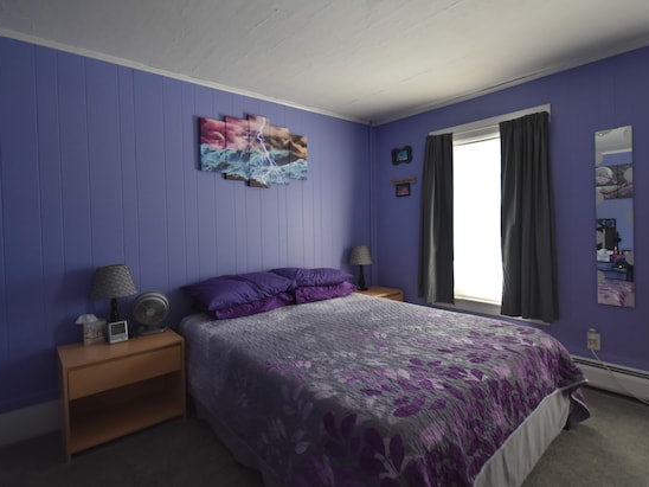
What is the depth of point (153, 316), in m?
2.490
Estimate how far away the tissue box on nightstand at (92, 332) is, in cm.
230.1
